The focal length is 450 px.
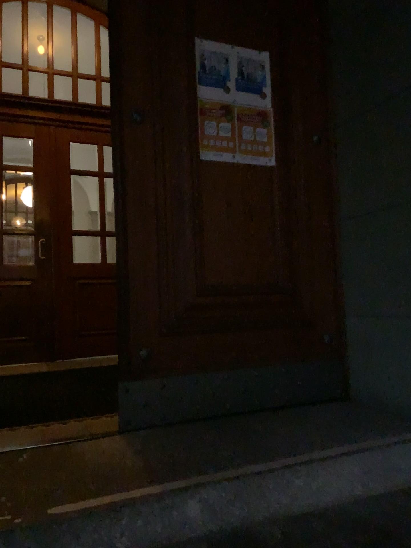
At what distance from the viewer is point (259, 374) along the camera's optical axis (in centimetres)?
220

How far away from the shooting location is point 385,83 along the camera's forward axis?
2121mm

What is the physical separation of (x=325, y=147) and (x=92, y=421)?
1881mm

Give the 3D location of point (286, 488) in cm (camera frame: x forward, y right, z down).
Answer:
(149, 27, 72)

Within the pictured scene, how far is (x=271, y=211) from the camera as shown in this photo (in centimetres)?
232

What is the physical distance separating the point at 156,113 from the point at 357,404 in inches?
66.7

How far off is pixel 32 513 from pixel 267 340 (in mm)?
1334

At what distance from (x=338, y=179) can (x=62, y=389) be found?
7.46 ft

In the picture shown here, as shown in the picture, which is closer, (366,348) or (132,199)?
(132,199)

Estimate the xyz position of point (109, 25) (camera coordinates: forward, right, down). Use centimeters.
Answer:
(207, -44, -111)

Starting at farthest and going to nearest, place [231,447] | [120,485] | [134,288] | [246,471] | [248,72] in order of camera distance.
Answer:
1. [248,72]
2. [134,288]
3. [231,447]
4. [246,471]
5. [120,485]

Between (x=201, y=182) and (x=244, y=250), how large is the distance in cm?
40

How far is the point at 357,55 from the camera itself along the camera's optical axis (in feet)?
7.56

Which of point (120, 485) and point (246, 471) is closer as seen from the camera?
point (120, 485)

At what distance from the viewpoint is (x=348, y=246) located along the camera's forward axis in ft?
7.85

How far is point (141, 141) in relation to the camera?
2.09 metres

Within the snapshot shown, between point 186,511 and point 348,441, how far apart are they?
68 cm

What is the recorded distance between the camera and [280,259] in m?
2.32

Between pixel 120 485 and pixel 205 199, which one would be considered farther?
pixel 205 199

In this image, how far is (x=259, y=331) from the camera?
88.5 inches

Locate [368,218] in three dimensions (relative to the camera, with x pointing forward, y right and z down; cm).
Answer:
(225, 81, -25)

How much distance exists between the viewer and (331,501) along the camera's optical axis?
154cm

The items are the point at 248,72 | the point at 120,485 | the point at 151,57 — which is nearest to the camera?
the point at 120,485
